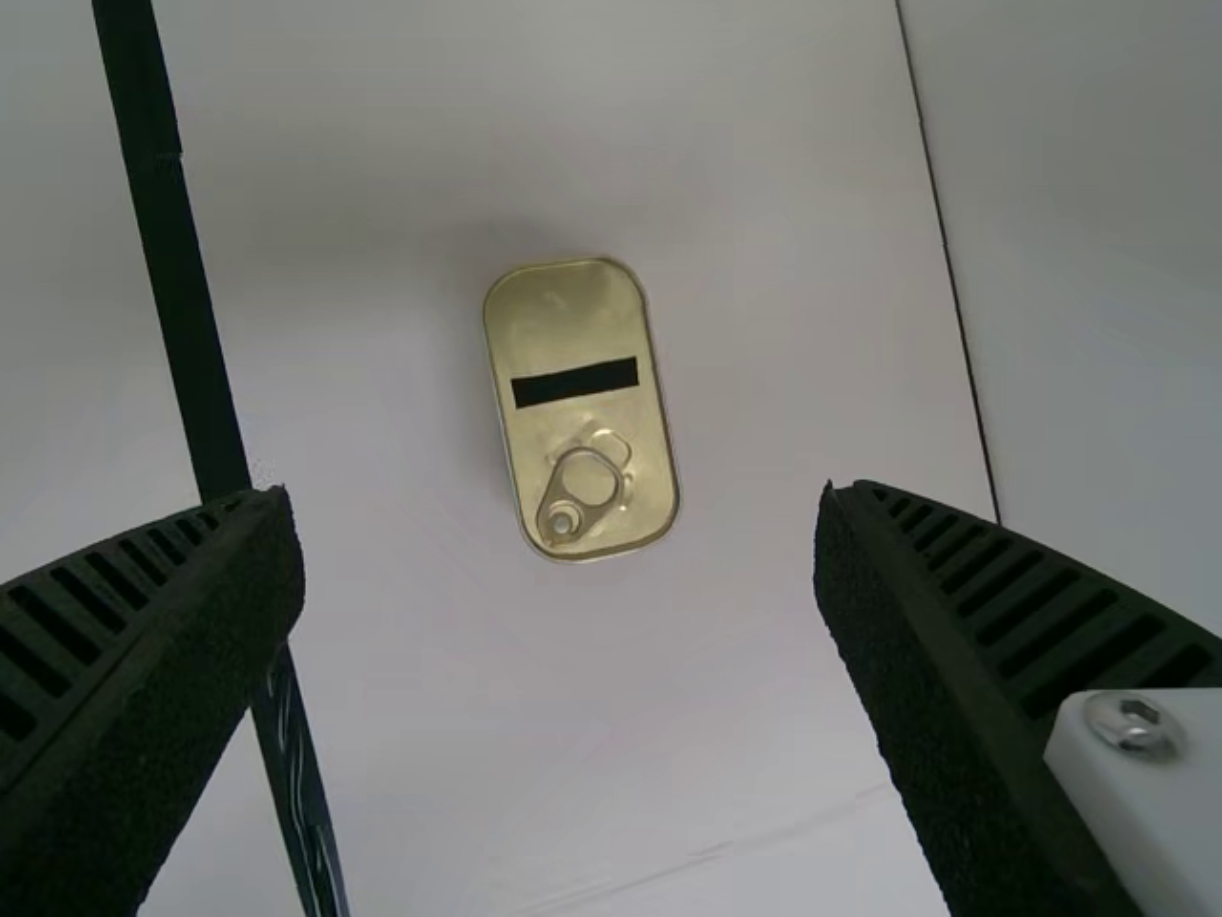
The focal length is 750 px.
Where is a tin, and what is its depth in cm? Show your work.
Position in the image: (573, 325)
Edges: (554, 263), (608, 554)
Size in the image = √((608 - 554)² + (554 - 263)²) = 296 px
True size ≈ 9.9 cm
Depth = focal length · true size / size in the image = 750 · 9.9 / 296 = 25.1 cm
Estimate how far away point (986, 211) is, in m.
0.309
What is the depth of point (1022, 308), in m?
0.302
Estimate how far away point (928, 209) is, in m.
0.330
